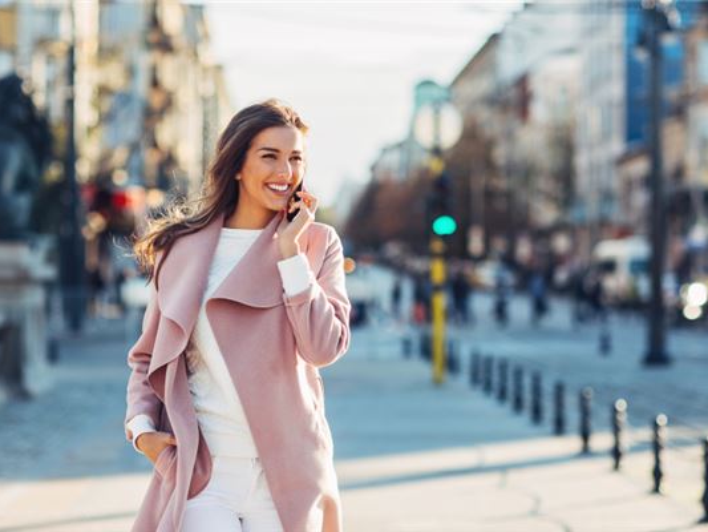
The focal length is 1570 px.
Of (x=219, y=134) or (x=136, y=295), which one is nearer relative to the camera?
(x=219, y=134)

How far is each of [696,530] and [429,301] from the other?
26.7 metres

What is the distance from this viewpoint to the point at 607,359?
94.0ft

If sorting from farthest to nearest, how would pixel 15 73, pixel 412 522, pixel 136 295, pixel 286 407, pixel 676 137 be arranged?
1. pixel 676 137
2. pixel 136 295
3. pixel 15 73
4. pixel 412 522
5. pixel 286 407

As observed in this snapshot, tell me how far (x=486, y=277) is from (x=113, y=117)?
39073 millimetres

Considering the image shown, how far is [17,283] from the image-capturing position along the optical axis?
18.5 metres

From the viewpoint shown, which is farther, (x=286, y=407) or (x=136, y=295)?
(x=136, y=295)

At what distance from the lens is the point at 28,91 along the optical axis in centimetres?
1954

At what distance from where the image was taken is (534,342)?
3607 centimetres

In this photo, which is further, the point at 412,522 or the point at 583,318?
the point at 583,318

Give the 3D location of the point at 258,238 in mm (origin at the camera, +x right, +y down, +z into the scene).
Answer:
(-245, -70, 4019)

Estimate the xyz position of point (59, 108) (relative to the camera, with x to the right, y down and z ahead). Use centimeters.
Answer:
(-973, -520, 5180)

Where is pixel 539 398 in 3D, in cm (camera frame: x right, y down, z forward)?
(192, 136, 1619)

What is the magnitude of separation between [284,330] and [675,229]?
209 feet

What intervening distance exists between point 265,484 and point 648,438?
11300mm

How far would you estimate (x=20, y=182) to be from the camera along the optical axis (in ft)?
62.9

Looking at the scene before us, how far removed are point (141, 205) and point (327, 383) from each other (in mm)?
28036

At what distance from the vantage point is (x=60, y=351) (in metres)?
29.5

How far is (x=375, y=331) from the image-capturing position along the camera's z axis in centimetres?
4072

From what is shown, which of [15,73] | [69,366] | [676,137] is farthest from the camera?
[676,137]

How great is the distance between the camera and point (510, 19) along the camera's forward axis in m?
24.2

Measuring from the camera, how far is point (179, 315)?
12.9ft

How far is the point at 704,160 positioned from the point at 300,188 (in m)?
58.0
